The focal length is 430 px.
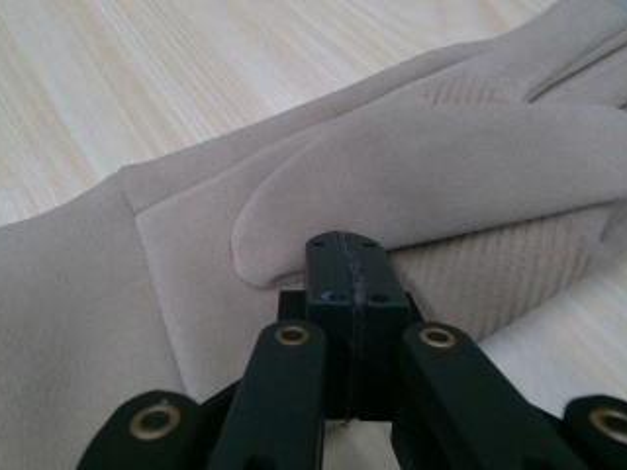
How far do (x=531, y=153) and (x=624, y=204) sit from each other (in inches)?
1.00

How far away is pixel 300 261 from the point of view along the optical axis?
3.93 inches

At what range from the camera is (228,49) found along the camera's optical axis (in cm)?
15.4

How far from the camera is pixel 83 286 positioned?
0.333ft

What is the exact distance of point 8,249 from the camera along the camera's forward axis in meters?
0.103

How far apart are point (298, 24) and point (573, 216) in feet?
0.375

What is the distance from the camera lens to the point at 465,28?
0.515 ft

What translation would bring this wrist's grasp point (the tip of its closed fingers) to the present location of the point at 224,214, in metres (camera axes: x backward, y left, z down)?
(-0.015, 0.031, -0.013)

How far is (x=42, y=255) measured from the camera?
0.338 feet

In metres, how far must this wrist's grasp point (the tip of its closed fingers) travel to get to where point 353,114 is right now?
0.043

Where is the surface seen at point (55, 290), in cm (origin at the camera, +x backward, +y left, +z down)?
(-9.8, 6.1, 1.3)

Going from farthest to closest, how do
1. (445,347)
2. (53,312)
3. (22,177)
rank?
(22,177)
(53,312)
(445,347)

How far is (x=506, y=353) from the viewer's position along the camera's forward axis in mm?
113

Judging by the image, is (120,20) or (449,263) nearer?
(449,263)

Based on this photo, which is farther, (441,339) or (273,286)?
(273,286)

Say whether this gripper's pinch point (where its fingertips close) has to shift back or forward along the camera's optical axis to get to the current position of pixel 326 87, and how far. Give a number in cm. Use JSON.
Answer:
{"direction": "forward", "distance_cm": 3.5}

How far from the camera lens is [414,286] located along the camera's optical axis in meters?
0.102

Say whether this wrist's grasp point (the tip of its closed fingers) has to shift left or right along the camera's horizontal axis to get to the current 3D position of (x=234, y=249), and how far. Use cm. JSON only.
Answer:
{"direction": "left", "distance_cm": 2.4}

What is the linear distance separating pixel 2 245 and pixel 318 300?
0.276ft

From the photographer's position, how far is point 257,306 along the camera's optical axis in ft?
0.323

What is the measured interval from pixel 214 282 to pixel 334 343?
0.038 metres

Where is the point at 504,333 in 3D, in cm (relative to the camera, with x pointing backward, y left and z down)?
(-10.2, -4.5, 2.3)

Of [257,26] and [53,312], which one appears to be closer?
[53,312]

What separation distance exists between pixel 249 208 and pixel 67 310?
0.049 meters

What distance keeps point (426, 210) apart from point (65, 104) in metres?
0.129

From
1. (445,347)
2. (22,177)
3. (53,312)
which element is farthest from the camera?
(22,177)

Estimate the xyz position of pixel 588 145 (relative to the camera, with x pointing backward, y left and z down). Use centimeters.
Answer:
(-10.2, -6.4, -2.1)
